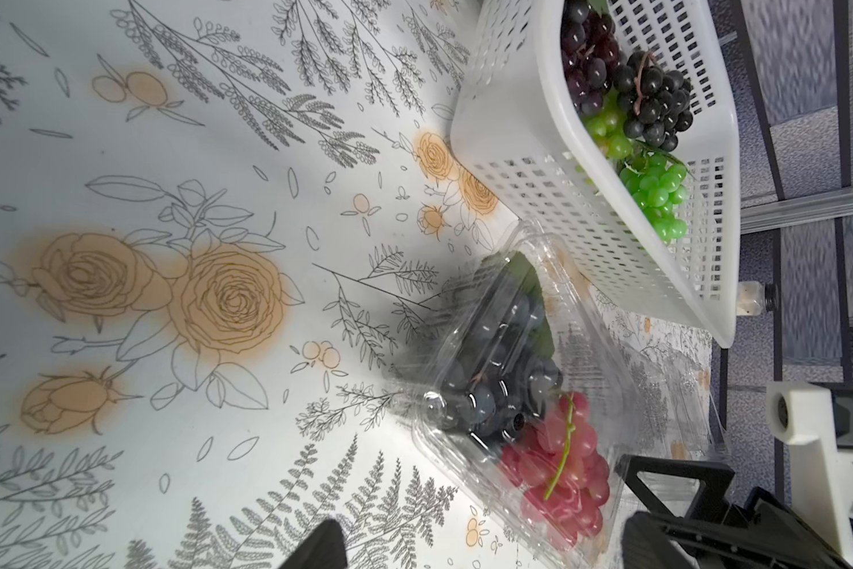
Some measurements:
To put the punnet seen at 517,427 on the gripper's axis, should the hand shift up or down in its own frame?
Down
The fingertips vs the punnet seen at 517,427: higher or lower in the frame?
Lower
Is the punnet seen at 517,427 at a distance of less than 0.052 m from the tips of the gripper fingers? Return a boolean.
False
